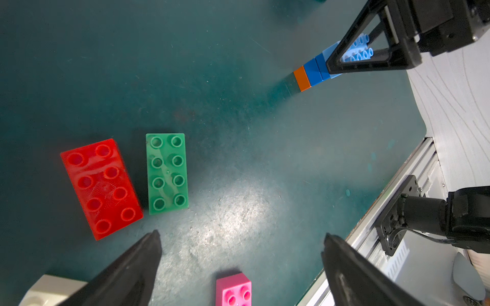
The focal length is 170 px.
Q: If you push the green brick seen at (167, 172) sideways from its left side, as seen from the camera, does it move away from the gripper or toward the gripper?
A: toward the gripper
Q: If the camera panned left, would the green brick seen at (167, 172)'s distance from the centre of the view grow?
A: no
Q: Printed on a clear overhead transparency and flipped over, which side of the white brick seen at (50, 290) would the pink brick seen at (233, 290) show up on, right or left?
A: left
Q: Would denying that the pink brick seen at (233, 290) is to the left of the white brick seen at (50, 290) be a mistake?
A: no
